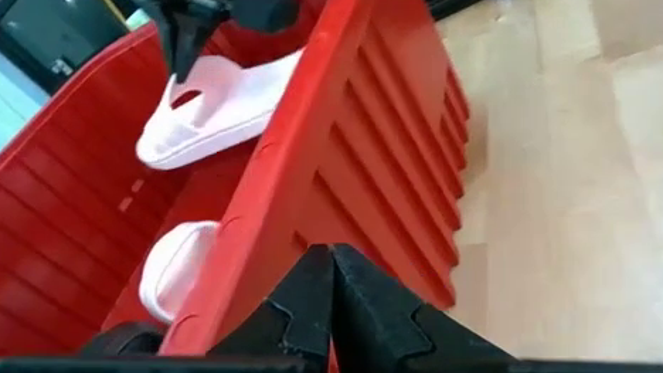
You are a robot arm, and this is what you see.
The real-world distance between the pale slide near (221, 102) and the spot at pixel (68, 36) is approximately 463.0 centimetres.
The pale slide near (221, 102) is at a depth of 43.8 centimetres.
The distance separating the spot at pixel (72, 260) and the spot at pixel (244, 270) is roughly 45.3 centimetres.
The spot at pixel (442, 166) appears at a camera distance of 35.1 centimetres.
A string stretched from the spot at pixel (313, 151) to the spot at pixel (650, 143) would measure 26.8 centimetres.
